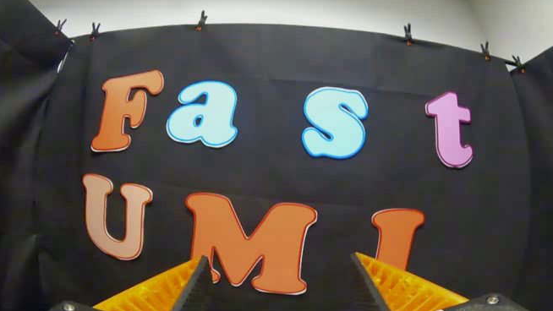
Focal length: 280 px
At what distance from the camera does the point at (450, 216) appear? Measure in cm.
In this image, the depth of the point at (450, 216) is roughly 66 centimetres.
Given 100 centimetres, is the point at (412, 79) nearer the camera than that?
Yes.
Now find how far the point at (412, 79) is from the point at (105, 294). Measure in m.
As the crow flies, the point at (105, 294) to the point at (412, 79) is 1.31 metres.
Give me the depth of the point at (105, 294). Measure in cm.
The distance between the lens and the point at (105, 294) is 68 centimetres.
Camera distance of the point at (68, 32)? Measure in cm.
The depth of the point at (68, 32) is 155 centimetres.
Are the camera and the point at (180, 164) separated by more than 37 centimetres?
Yes.
